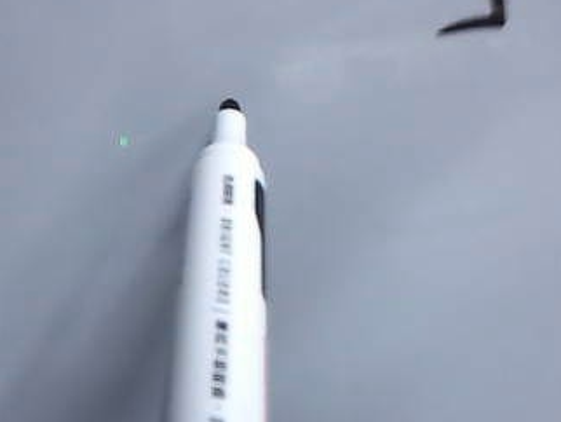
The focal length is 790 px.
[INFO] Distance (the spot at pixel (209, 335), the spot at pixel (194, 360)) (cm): 0.4
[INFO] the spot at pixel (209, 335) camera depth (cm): 10.8
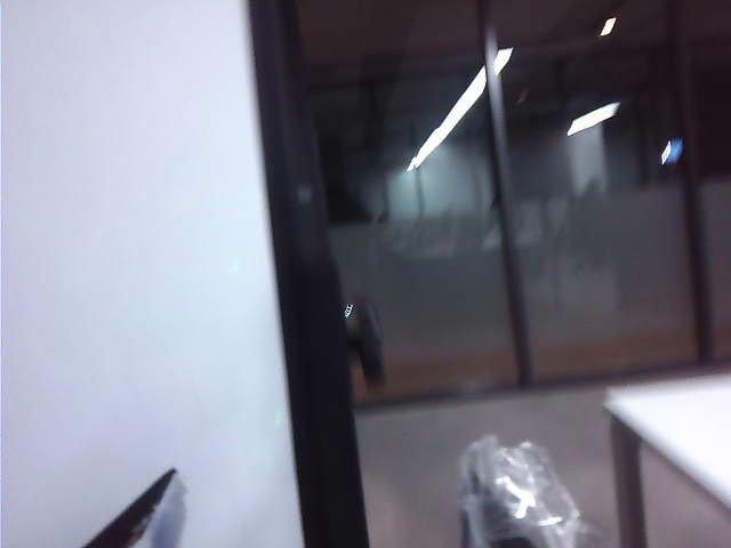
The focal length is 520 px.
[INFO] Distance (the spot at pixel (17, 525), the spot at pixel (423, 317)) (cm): 261.7
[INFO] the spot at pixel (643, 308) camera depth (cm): 289.8
